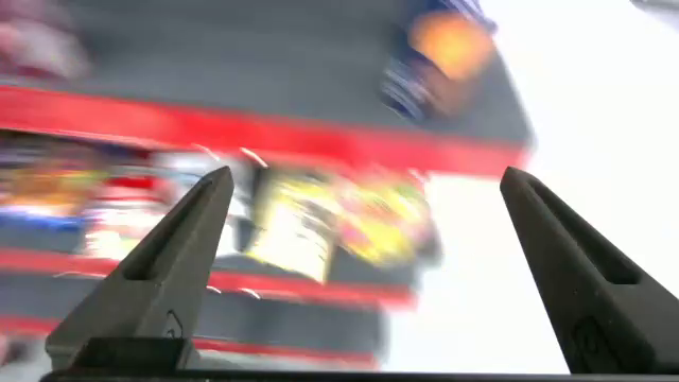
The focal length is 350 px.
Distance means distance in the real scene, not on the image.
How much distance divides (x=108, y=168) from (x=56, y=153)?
0.377 ft

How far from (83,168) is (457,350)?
1148mm

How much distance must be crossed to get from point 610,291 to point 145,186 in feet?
2.51

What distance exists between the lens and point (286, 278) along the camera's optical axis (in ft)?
2.19

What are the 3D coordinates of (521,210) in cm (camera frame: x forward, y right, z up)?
(11.3, 5.8, -0.6)

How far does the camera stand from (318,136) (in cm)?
32.1

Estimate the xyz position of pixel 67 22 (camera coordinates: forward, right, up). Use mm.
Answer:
(377, -298, 186)

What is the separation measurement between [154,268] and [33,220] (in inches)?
31.19

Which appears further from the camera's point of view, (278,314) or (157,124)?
(278,314)

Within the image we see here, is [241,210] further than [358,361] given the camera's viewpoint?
No

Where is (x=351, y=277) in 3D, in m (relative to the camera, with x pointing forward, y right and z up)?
(0.688, 0.021, -0.165)

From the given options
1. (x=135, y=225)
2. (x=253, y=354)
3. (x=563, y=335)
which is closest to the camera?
(x=563, y=335)

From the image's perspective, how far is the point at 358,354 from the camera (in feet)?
3.28

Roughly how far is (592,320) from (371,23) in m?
0.43

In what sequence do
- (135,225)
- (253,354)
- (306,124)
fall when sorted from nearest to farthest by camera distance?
(306,124) → (135,225) → (253,354)

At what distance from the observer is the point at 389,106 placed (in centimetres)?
34.6

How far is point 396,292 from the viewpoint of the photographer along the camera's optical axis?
0.69m

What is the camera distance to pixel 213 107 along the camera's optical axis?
0.32 m

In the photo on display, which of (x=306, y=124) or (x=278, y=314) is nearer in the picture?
(x=306, y=124)

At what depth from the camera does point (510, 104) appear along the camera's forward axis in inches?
14.52

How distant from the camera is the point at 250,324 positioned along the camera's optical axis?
100.0 centimetres

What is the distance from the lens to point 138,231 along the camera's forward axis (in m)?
0.66

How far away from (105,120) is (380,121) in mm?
256
